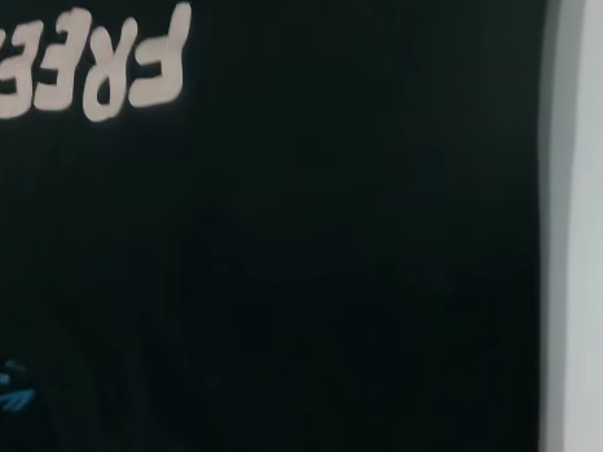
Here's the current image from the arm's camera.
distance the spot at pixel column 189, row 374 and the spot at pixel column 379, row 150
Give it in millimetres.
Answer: 112 millimetres.
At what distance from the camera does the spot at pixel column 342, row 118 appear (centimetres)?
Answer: 28.1 centimetres.
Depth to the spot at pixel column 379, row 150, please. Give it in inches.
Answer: 10.5 inches.
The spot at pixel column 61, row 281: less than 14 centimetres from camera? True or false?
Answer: False.
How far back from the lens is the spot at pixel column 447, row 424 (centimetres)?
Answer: 23.3 centimetres.
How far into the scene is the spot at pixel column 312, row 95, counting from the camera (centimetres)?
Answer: 29.3 centimetres.
